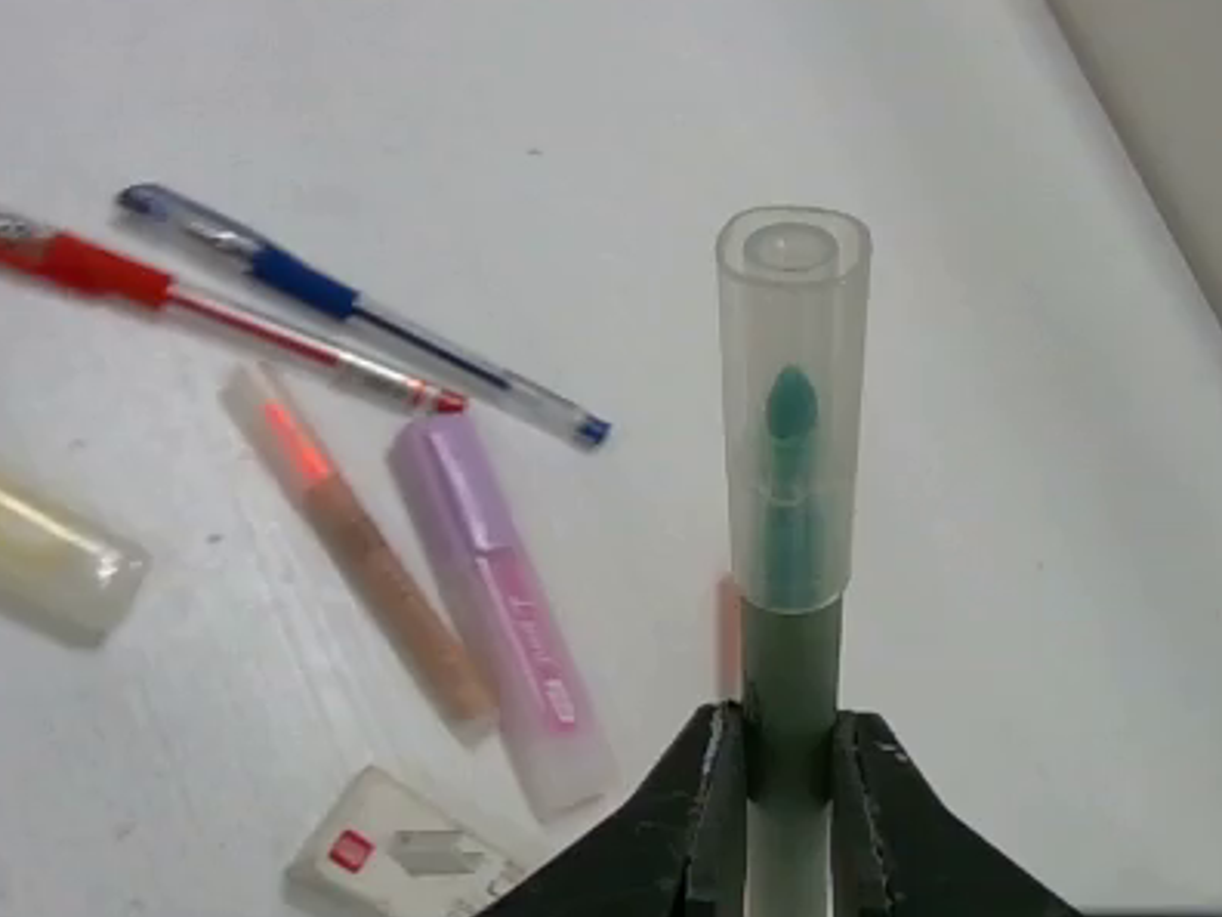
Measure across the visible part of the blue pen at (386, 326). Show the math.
Physical size ~ 14.7 cm
Edges: (129, 188), (600, 441)
Apparent size = sqrt((600 - 129)**2 + (441 - 188)**2) = 535 px
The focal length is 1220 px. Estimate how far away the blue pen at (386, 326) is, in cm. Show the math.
Distance from the camera = focal length * physical size / apparent size = 1220 * 14.7 / 535 = 33.5 cm
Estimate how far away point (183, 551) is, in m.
0.31
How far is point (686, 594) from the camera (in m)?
0.39
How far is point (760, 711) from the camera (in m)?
0.14
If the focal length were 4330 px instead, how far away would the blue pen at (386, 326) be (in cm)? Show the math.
Distance from the camera = focal length * physical size / apparent size = 4330 * 14.7 / 535 = 119.0 cm
